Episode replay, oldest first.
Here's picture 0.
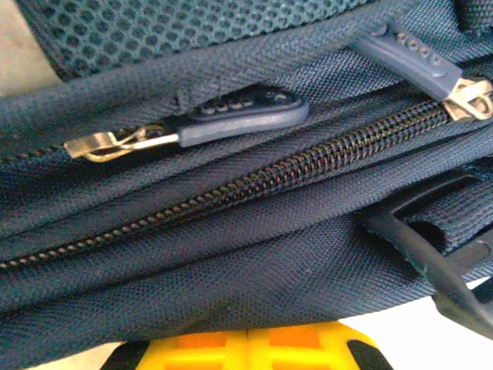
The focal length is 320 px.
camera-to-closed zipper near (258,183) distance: 6.7 centimetres
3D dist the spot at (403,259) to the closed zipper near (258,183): 3.8 centimetres
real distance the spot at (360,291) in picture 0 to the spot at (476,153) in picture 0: 4.5 centimetres
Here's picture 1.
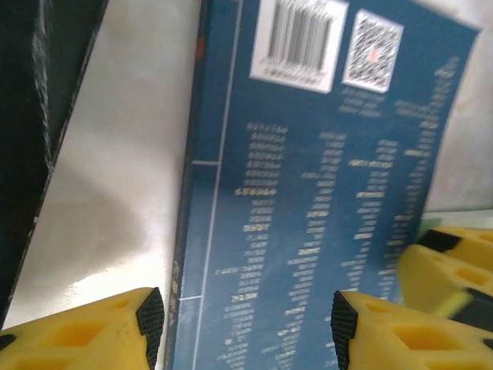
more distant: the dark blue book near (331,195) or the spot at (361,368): The dark blue book near (331,195)
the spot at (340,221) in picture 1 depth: 13.8 centimetres
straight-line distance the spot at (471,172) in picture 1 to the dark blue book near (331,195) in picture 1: 13.4 centimetres
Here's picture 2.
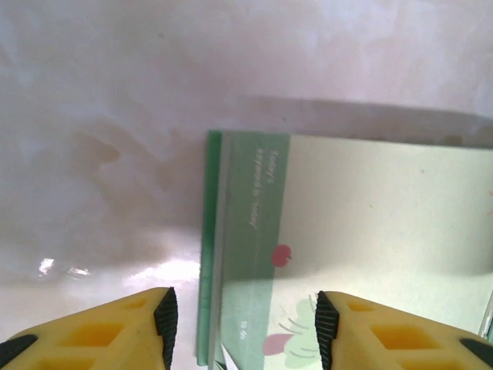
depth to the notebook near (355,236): 10.6 centimetres
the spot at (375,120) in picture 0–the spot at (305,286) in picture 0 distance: 4.1 centimetres
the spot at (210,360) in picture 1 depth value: 12.4 centimetres
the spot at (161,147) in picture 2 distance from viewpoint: 9.8 centimetres
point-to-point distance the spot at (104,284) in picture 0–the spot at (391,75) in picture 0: 8.0 centimetres
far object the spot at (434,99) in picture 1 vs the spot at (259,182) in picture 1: The spot at (434,99) in picture 1
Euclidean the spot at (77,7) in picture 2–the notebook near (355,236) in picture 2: 10.6 centimetres
